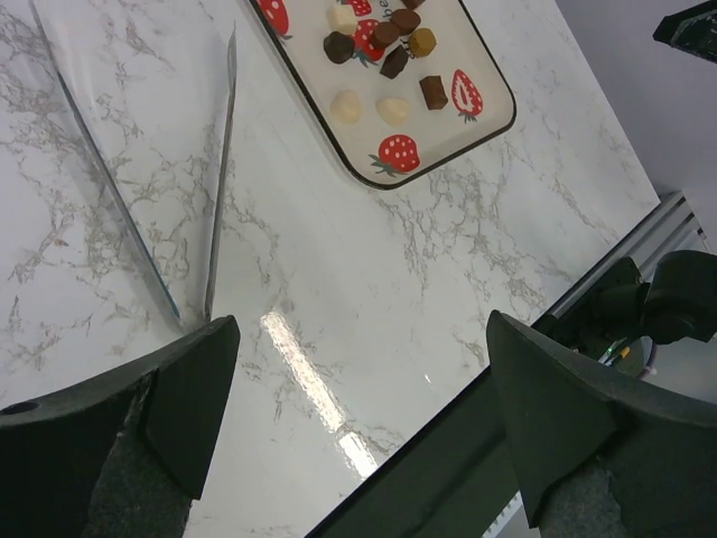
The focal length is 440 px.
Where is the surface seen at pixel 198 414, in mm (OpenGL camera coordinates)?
(-44, -38, -116)

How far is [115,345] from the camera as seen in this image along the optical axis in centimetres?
32.3

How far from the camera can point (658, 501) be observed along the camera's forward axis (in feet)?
0.212

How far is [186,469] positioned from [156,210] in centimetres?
29.1

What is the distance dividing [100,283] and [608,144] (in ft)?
2.198

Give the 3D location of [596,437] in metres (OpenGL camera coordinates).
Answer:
(0.043, -0.031, -0.080)

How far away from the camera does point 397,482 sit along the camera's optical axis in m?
0.394

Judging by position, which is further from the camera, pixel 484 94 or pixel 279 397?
pixel 484 94

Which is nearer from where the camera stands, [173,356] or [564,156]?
[173,356]

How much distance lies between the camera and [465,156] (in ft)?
1.676

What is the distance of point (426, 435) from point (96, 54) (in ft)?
1.439

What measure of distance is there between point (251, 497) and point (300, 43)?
1.373ft

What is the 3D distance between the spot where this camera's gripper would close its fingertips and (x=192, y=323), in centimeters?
24.3

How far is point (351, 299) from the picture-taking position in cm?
41.4

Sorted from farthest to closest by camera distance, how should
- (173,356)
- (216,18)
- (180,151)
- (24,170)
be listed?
(216,18)
(180,151)
(24,170)
(173,356)

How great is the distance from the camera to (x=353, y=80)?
0.458m

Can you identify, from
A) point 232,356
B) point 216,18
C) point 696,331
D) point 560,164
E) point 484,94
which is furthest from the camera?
point 560,164

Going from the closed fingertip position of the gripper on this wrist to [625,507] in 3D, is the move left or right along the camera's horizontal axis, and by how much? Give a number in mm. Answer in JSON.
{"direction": "right", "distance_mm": 45}

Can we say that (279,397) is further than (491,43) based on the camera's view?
No

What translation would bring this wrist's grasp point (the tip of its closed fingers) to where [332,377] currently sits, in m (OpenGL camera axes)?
(-0.028, -0.076, -0.243)

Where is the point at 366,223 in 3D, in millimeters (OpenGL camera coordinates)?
(2, 47, -436)

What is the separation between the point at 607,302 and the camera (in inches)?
20.65

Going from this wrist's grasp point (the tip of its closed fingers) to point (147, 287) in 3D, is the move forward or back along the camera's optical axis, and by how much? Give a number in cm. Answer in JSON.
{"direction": "forward", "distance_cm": 19.1}

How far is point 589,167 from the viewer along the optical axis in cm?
61.2

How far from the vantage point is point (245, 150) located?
39.5cm

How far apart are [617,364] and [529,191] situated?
249mm

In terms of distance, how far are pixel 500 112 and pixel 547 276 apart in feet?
0.692
